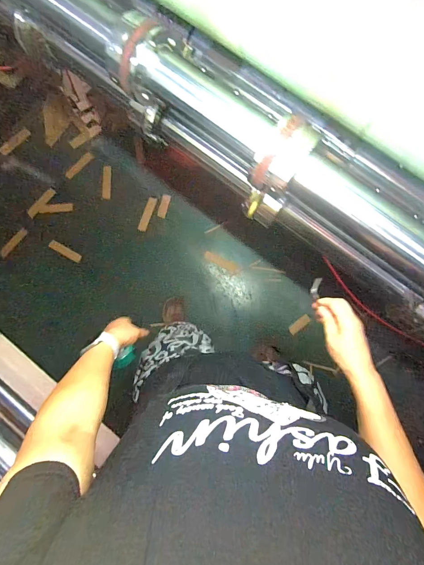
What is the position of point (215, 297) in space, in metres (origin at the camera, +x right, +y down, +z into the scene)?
(0.020, 0.066, 1.391)

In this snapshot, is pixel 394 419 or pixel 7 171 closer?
pixel 394 419

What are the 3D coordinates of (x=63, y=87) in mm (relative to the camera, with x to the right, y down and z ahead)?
(-715, -944, 1368)

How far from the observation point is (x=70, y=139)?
1.475m

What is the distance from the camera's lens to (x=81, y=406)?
0.403m

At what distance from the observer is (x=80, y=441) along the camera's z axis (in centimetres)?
36.2

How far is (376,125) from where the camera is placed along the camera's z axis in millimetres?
561

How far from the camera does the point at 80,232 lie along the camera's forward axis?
1.504m

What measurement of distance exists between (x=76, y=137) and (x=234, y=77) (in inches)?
45.28

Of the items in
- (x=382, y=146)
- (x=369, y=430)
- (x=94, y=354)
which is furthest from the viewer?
(x=382, y=146)

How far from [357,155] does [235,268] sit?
874 millimetres

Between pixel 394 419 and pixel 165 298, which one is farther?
pixel 165 298

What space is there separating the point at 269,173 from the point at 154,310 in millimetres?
1085

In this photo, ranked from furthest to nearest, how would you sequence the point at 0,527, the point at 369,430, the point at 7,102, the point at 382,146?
1. the point at 7,102
2. the point at 382,146
3. the point at 369,430
4. the point at 0,527

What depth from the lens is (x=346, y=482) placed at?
243mm

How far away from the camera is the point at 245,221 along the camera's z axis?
143.0cm

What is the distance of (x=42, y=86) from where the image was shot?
4.402ft

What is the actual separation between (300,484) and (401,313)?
0.501 meters

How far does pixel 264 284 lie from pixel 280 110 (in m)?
0.889

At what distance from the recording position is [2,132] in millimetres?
1402

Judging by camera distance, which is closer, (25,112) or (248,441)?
(248,441)

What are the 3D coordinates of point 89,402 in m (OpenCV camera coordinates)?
(-0.166, 0.162, 0.419)

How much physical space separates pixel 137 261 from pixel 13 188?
0.729 metres
